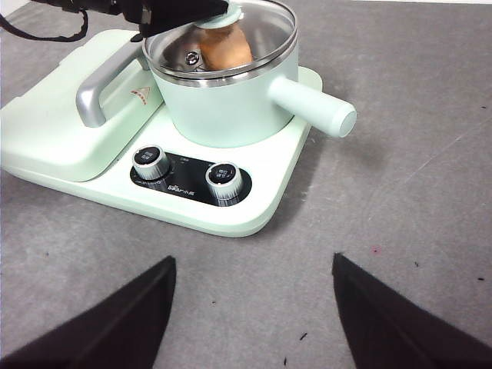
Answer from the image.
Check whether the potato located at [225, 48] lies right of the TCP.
No.
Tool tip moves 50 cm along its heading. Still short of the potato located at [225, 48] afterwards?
No.
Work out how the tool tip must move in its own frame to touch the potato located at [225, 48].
Left 2.7 cm, up 7.3 cm, forward 27.1 cm.
